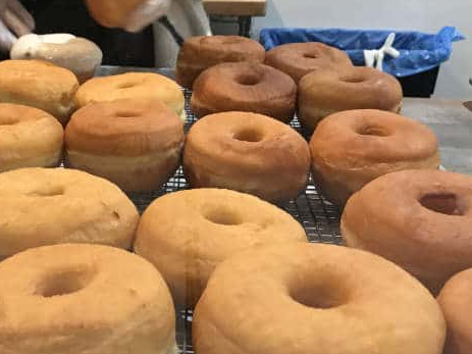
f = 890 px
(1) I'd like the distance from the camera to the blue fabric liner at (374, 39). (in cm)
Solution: 177.6 centimeters
